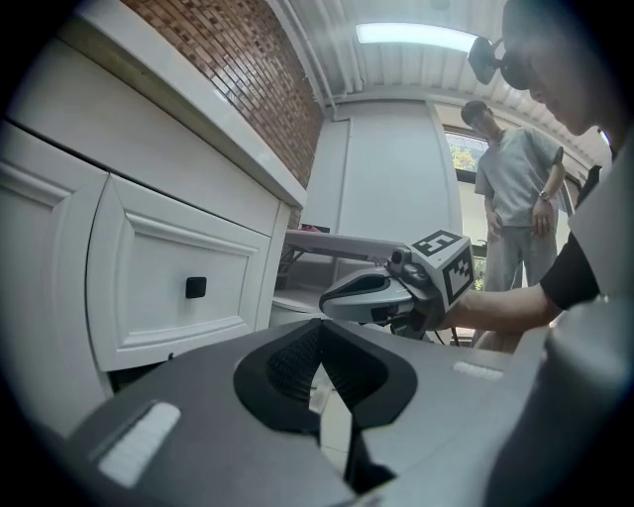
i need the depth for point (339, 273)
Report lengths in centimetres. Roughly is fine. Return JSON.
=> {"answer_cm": 110}
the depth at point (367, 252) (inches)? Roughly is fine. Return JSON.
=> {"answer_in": 26}
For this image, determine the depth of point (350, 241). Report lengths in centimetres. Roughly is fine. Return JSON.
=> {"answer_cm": 60}
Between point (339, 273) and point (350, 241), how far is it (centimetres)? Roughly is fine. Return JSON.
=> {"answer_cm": 54}
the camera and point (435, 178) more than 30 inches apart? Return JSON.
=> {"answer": true}
